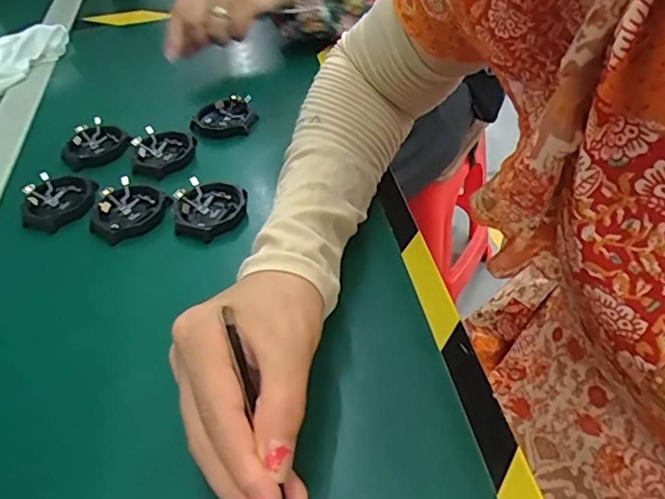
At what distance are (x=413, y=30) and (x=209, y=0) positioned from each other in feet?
0.85

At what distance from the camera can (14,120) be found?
526mm

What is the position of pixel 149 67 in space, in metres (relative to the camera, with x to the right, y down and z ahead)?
(-0.221, -0.219, 0.640)

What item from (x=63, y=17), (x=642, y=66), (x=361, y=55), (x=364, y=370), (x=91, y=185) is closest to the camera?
(x=642, y=66)

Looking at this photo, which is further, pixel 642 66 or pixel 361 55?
pixel 361 55

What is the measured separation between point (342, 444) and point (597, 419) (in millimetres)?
176

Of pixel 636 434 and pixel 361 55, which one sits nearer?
pixel 636 434

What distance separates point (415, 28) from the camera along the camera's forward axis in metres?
0.30

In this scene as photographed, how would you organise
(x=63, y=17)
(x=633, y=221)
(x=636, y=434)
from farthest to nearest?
1. (x=63, y=17)
2. (x=636, y=434)
3. (x=633, y=221)

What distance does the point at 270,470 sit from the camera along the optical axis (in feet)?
0.67

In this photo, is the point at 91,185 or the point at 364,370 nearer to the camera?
the point at 364,370

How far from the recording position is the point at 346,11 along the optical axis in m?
0.55

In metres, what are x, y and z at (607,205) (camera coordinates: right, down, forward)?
(0.112, -0.018, 0.221)

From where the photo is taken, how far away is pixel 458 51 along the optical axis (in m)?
0.29

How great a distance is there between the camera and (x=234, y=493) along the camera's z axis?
20.5cm

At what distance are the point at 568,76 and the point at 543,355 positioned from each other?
0.768ft

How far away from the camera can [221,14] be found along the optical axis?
48.6 cm

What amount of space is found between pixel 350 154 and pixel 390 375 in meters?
0.14

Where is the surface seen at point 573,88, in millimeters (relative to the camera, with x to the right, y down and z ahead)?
(95, -63, 212)

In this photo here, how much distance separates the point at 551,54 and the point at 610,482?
25.0 centimetres

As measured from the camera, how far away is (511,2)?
0.701 feet

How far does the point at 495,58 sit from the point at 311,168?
12.1 centimetres

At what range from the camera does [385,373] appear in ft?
0.93
